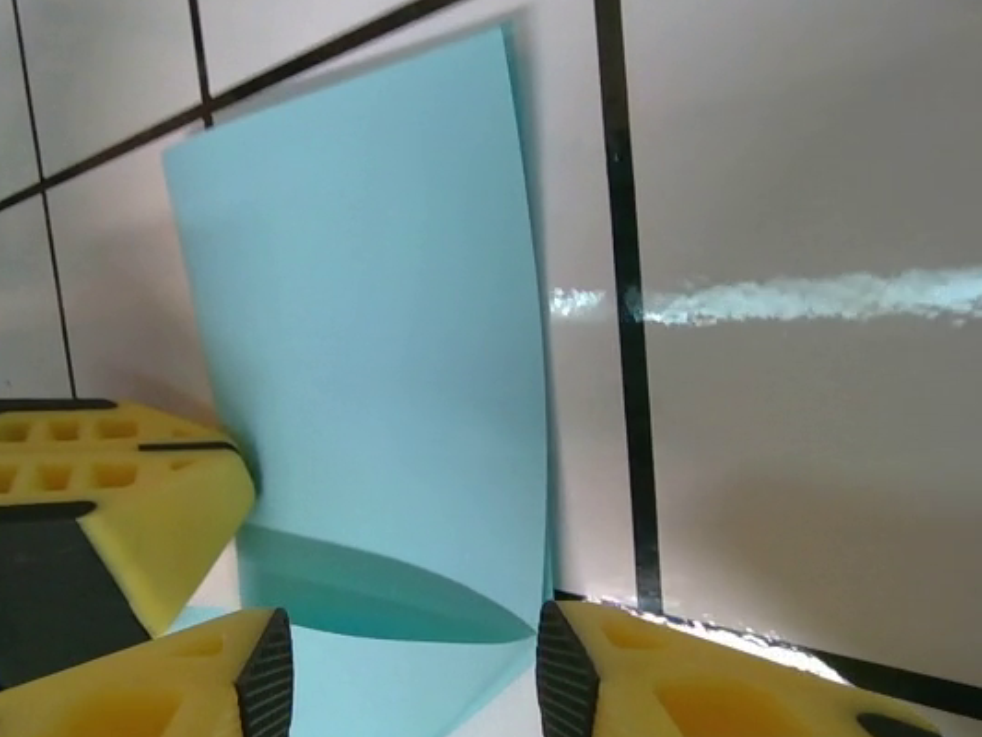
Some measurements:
the paper at (352, 214) left-right offset from the jaws	0.4 inches to the left
the paper at (352, 214) depth value	5.6 inches
the paper at (352, 214) vertical displacement from end effector boresight, wrist camera	1.5 inches up
